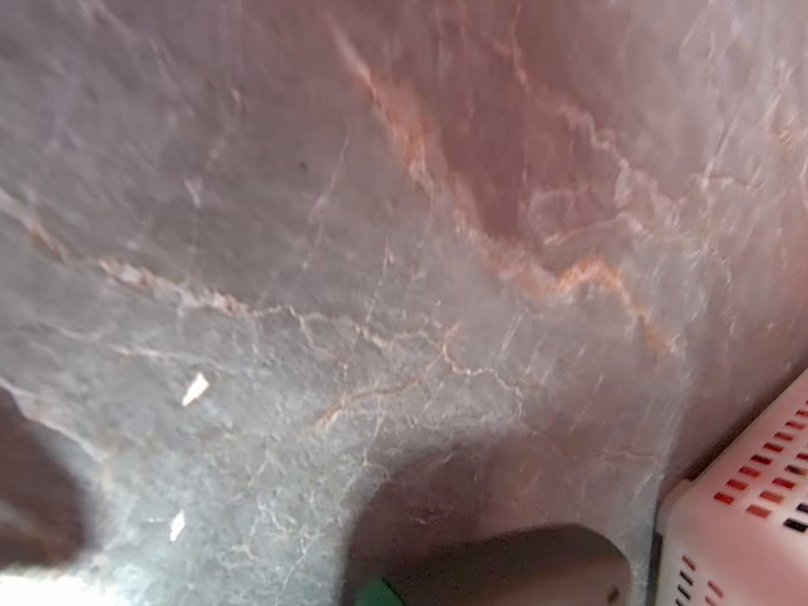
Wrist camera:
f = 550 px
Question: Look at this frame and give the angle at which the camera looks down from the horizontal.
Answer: approximately 48 degrees

